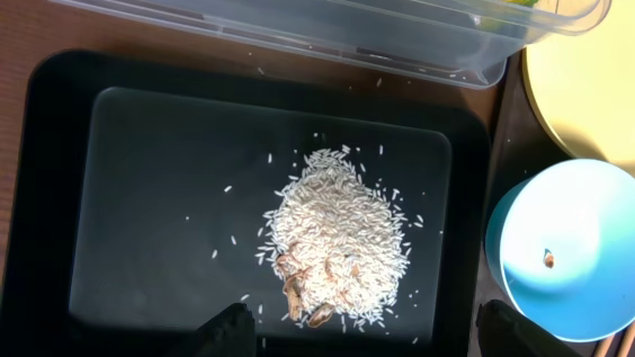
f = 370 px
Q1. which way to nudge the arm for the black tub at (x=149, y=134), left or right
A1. The black tub at (x=149, y=134)? left.

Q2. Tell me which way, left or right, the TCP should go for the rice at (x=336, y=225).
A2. Should be left.

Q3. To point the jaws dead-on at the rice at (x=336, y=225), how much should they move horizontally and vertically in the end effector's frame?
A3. Shift 1.8cm left and 5.8cm down.

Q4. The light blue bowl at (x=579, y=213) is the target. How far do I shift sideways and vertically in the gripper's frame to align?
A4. The gripper should go 16.6cm right and 6.5cm down.

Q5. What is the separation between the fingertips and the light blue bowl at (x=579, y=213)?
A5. It's 24.8cm.

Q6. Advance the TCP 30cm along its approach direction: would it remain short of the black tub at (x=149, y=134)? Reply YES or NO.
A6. NO

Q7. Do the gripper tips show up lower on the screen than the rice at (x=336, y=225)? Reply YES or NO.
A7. YES.

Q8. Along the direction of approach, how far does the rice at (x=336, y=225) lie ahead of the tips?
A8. 14.2cm forward.

